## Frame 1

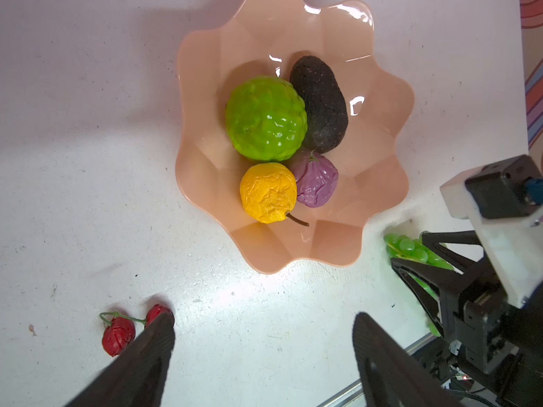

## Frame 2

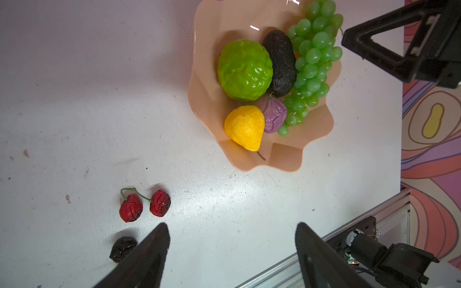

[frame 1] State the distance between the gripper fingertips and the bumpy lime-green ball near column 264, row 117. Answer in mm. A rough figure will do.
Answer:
147mm.
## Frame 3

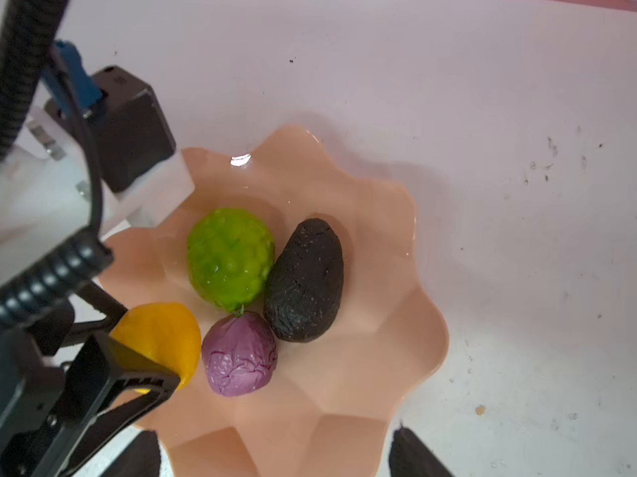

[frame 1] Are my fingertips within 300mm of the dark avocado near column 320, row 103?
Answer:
Yes.
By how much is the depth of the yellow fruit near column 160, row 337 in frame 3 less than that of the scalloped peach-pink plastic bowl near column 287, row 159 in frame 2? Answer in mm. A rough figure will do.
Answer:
69mm.
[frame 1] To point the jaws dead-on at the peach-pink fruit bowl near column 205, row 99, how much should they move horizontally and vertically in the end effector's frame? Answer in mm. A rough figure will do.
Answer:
47mm to the left, then 67mm up.
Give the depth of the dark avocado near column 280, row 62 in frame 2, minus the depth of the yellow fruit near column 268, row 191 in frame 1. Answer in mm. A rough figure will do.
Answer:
34mm.
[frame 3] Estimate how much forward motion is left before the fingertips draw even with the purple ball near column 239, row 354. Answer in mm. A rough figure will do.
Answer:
116mm.
